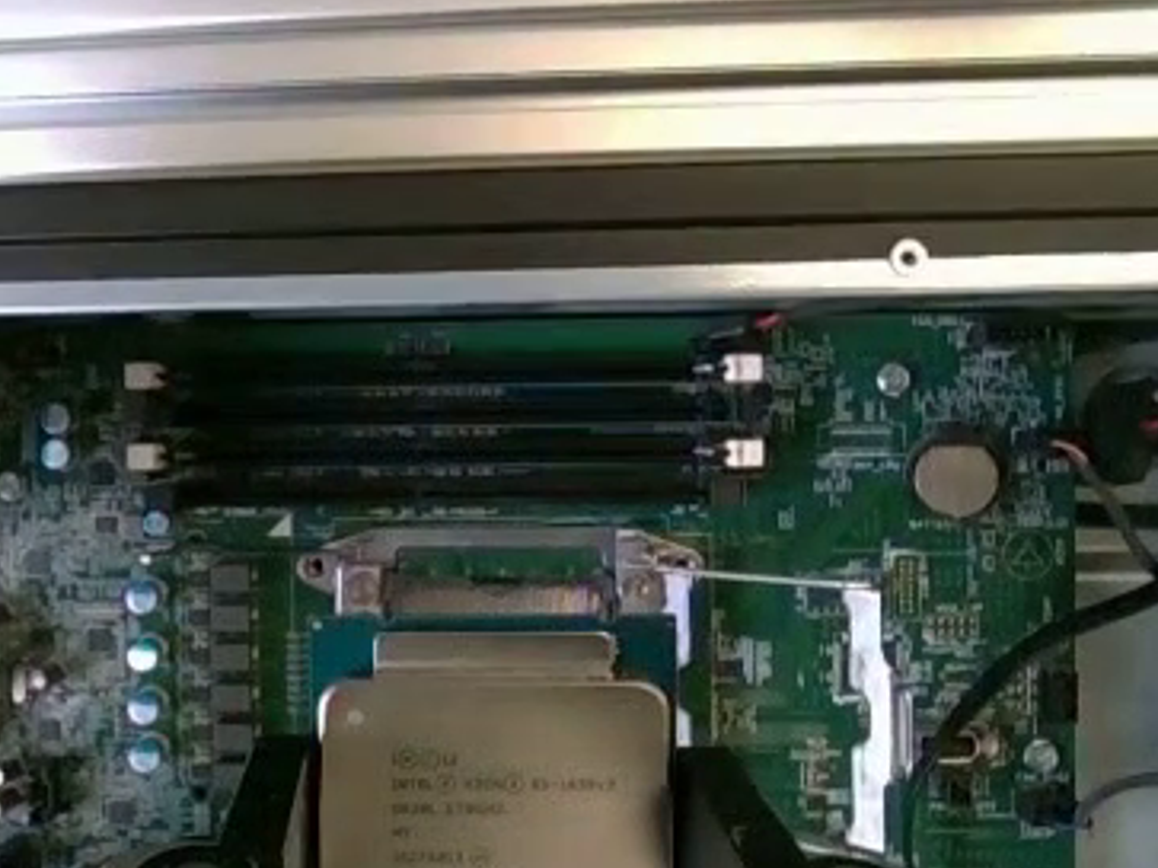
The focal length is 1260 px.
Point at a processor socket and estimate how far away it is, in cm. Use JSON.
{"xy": [496, 808], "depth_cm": 13.7}
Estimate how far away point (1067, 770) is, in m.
0.311
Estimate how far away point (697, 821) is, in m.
0.130
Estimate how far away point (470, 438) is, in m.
0.322
